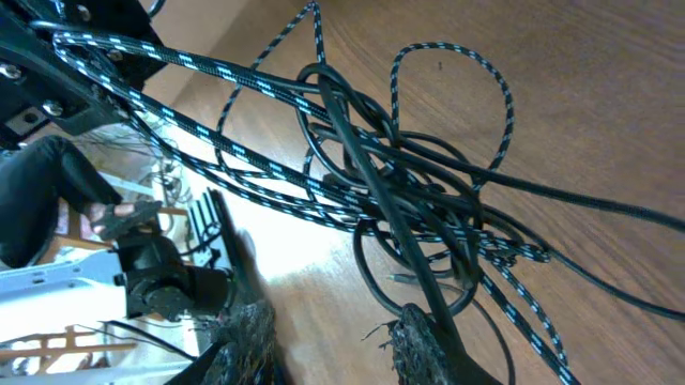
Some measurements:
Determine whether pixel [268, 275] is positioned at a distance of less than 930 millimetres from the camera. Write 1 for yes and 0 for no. 1
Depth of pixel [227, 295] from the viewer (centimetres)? 46.0 centimetres
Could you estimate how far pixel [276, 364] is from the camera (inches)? 16.9 inches
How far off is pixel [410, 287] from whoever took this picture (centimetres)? 36.0 centimetres
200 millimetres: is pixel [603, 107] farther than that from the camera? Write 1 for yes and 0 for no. 1
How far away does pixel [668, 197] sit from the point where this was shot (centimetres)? 26.3 centimetres
